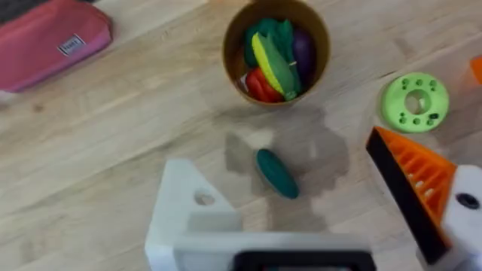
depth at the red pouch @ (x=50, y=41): 41 centimetres.
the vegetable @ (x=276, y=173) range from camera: 41 centimetres.
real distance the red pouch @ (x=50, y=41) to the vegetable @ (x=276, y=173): 39 centimetres.
